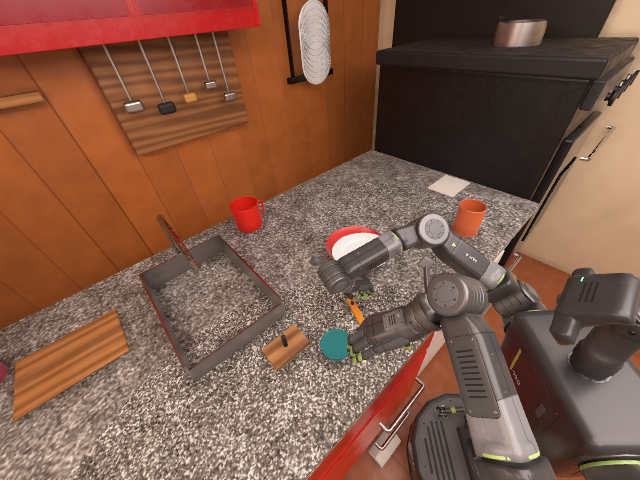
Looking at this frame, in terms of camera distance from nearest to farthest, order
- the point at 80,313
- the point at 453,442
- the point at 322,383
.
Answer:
the point at 322,383
the point at 80,313
the point at 453,442

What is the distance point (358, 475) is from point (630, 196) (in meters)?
2.303

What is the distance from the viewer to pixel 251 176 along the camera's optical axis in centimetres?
214.7

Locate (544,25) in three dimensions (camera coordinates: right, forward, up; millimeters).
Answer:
(1151, 1349, 1100)

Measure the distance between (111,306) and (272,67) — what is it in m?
1.762

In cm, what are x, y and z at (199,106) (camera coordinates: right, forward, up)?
(-73.9, 161.4, 81.9)

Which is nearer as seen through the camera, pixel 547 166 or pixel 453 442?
pixel 453 442

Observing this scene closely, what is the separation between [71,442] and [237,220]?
0.945 metres

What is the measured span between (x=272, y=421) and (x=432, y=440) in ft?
2.861

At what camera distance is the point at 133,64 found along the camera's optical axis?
133.2 cm

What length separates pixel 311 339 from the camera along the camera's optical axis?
0.918 m

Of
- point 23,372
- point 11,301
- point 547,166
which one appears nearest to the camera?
point 23,372

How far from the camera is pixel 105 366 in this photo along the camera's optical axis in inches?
35.33

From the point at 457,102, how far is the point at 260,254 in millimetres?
1406

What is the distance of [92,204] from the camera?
1.531 m

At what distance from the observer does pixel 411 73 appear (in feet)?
5.361

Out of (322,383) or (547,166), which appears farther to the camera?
(547,166)

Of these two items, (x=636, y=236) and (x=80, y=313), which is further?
(x=636, y=236)

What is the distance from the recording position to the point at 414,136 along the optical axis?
5.976ft

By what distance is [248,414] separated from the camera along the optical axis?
758 millimetres

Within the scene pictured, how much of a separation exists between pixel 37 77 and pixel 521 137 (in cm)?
234.0

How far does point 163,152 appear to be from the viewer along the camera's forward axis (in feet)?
5.417

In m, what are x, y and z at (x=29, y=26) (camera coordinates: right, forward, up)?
(-1.022, 0.926, 0.751)
